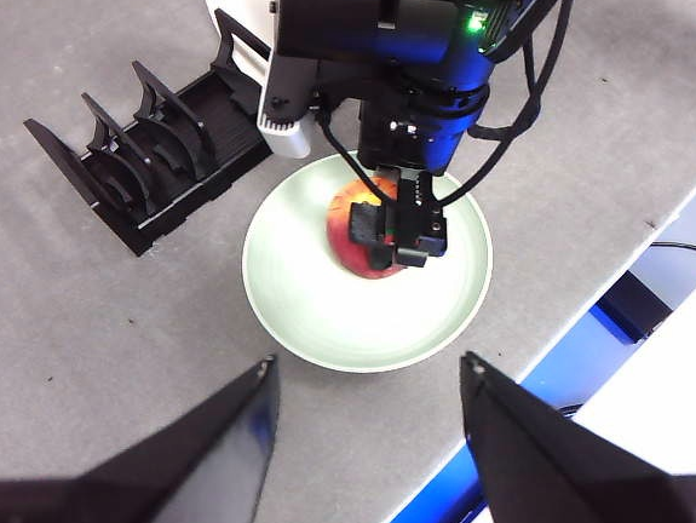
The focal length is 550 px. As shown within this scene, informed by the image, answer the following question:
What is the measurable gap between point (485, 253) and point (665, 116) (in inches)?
9.05

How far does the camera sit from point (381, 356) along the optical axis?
417 mm

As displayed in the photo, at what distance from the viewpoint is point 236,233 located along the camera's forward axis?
0.493 metres

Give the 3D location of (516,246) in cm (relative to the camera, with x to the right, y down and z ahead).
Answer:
(14.2, -1.3, 45.7)

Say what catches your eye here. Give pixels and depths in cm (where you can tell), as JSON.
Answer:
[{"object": "rack", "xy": [157, 139], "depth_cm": 52.6}, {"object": "apple", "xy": [344, 226]}, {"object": "plate", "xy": [339, 321], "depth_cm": 44.0}]

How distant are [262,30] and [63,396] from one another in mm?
366

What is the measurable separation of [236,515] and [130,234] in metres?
0.410

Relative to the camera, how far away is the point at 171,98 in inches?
18.38

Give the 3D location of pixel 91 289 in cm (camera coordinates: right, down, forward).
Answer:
(-21.9, 2.4, 48.3)

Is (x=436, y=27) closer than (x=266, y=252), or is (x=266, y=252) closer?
(x=436, y=27)

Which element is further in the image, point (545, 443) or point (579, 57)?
point (579, 57)

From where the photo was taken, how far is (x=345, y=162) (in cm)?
48.5

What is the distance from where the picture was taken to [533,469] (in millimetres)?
88

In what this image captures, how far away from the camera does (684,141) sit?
1.583 feet

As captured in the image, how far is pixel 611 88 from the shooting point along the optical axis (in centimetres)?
51.6

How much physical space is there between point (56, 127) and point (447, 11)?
1.551 feet

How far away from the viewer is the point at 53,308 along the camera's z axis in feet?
1.570

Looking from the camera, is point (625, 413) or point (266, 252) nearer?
point (625, 413)
